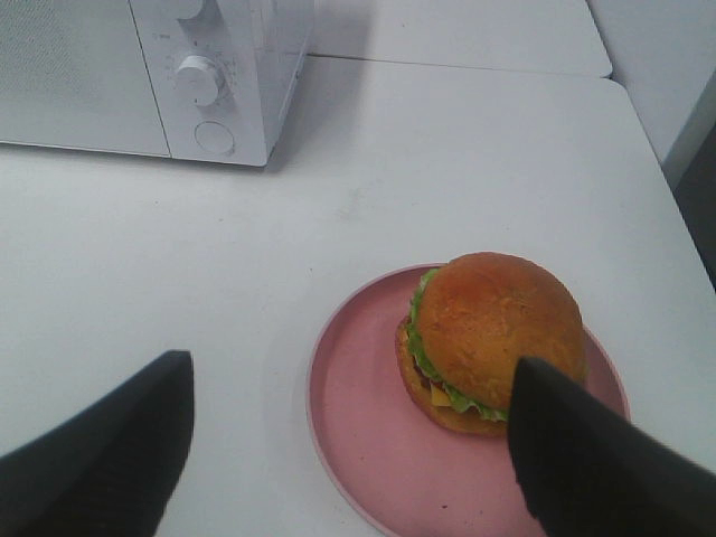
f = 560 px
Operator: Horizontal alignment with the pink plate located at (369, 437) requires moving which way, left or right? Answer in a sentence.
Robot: The lateral correction needed for the pink plate located at (369, 437) is to the right.
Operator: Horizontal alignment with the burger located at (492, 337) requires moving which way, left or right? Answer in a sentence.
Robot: The lateral correction needed for the burger located at (492, 337) is to the right.
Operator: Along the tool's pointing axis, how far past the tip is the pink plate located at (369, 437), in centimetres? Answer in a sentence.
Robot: The along-axis distance from the fingertips to the pink plate located at (369, 437) works out to 19.7 cm.
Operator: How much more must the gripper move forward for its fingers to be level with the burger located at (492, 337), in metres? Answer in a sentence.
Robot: For the fingertips to be even with the burger located at (492, 337), the arm must advance 0.169 m.
